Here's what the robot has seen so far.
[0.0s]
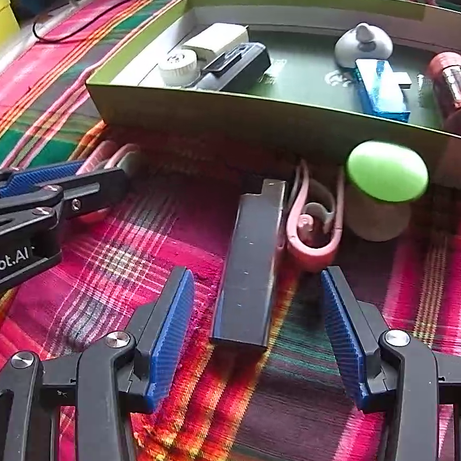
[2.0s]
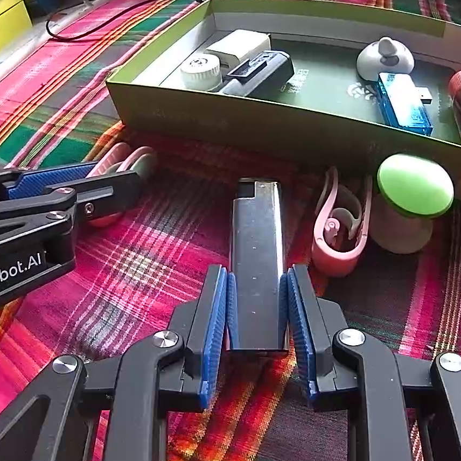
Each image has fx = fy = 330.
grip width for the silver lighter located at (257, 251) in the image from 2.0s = 0.020 m
